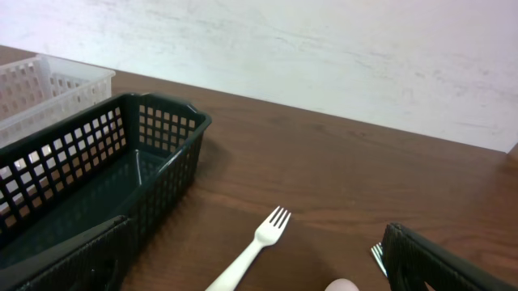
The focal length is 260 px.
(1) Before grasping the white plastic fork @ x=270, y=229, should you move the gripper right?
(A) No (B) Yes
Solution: B
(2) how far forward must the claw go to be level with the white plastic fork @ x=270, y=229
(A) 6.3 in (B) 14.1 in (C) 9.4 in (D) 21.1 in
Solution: A
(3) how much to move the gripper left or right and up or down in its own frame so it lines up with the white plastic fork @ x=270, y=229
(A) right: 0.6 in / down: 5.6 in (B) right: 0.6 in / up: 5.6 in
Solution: A
